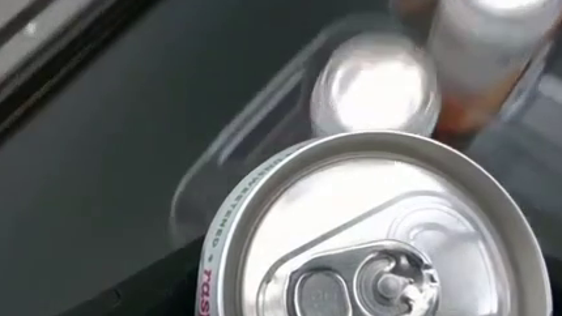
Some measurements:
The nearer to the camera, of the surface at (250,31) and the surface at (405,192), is the surface at (405,192).
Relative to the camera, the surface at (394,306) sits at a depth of 6.1 cm.
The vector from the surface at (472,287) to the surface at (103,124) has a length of 35.6 cm.
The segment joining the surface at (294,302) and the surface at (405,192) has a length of 2.5 cm.
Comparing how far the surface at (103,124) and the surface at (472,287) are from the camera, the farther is the surface at (103,124).
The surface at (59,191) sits 34.9 cm from the camera.
